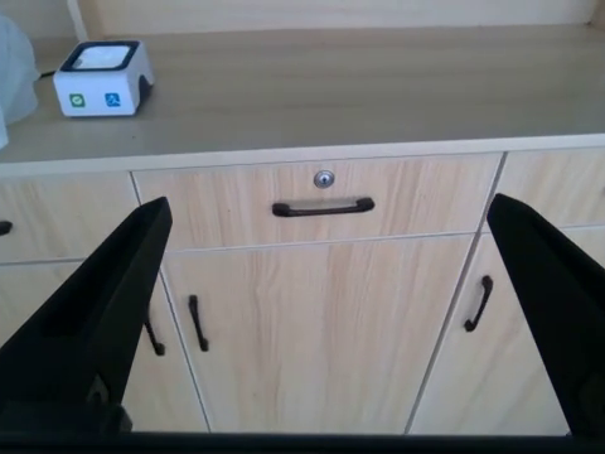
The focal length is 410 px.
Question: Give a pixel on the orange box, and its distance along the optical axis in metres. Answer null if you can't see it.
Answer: null

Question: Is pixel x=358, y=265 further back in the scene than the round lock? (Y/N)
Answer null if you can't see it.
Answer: Y.

